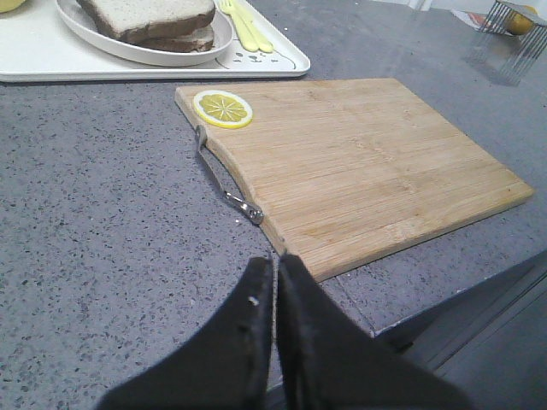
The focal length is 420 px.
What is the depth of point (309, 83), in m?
0.507
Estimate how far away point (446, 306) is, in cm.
34.5
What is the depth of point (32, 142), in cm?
32.9
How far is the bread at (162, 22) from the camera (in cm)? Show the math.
Real size: about 12.2 cm
Edges: (95, 22), (210, 22)
Apparent size = 210 - 95 = 115 px
Distance from the camera = focal length * real size / apparent size = 420 * 12.2 / 115 = 44.6 cm
